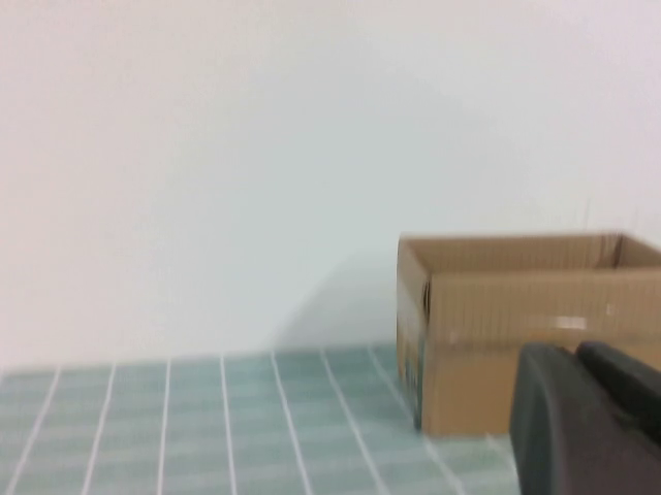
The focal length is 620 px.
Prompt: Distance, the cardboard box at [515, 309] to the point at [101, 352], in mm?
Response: ~386 mm

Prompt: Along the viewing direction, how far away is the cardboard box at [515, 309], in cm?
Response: ~44.0 cm

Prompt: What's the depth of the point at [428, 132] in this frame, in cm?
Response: ~58.6 cm

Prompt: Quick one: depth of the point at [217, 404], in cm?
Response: ~53.1 cm

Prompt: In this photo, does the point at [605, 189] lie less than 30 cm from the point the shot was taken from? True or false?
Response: False

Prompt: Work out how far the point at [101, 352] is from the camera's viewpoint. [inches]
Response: ~23.7 in

